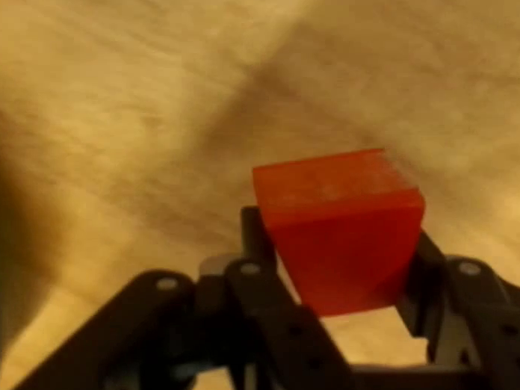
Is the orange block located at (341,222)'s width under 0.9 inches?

No

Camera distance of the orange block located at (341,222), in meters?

0.136

